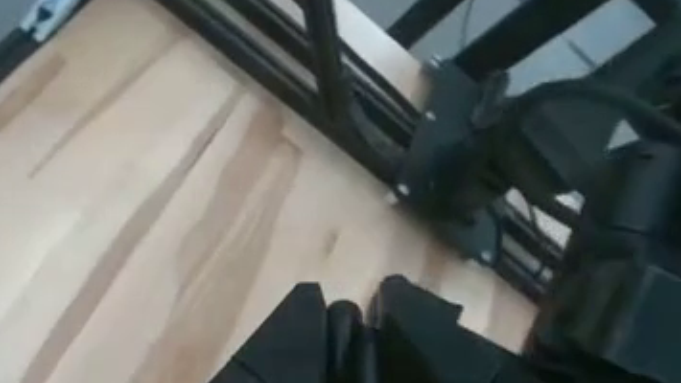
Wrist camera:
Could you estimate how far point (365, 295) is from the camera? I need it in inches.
Roughly 20.9 inches from the viewpoint.
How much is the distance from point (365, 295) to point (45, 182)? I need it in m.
That's roughly 0.269 metres.
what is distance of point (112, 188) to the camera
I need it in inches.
It's roughly 17.1 inches from the lens.
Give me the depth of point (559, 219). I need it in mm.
Close to 530 millimetres.
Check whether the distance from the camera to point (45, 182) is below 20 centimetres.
Nope
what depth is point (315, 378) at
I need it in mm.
Roughly 71 millimetres from the viewpoint.
